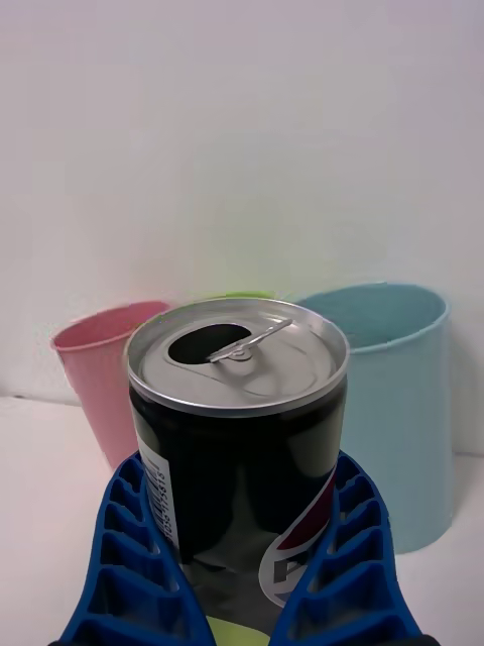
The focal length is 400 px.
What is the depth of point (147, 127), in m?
0.49
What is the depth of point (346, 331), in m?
0.45
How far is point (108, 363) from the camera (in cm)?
46.6
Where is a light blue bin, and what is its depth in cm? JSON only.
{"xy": [397, 414], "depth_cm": 31.5}
